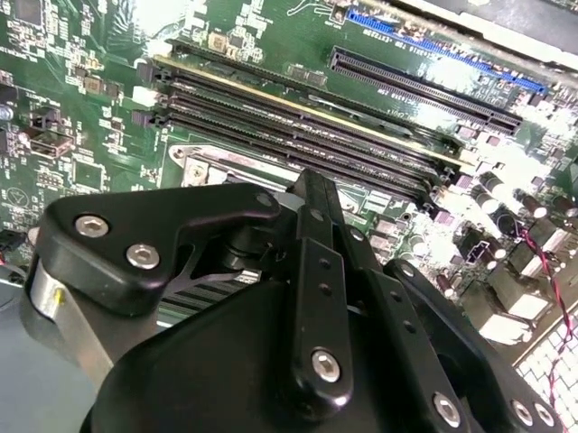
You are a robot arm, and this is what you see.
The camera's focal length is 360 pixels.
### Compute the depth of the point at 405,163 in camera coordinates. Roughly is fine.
Around 18 centimetres.

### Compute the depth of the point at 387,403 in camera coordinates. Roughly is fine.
Around 7 centimetres.

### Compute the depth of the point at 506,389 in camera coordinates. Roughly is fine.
Around 8 centimetres.

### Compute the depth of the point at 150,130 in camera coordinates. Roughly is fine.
Around 18 centimetres.

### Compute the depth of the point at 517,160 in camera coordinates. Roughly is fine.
Around 18 centimetres.

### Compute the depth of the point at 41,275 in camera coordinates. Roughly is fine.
Around 7 centimetres.

